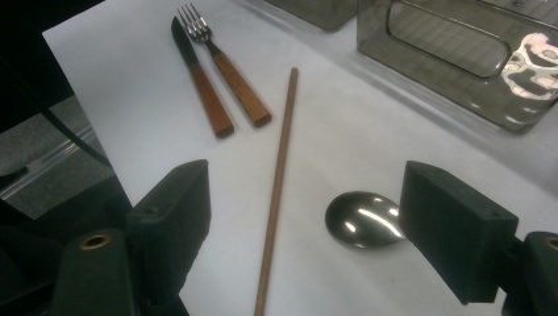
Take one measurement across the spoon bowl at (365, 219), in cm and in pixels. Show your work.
True size ≈ 3.7 cm
Opposite edges: (365, 191), (365, 248)
Apparent size = 248 − 191 = 57 px
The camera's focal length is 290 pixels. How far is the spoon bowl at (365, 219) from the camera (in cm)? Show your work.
Depth = focal length × true size / apparent size = 290 × 3.7 / 57 = 18.8 cm
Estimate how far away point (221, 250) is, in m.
0.191
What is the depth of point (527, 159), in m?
0.185
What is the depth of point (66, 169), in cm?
112.6
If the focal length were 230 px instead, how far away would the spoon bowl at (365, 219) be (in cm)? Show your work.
Depth = focal length × true size / apparent size = 230 × 3.7 / 57 = 14.9 cm
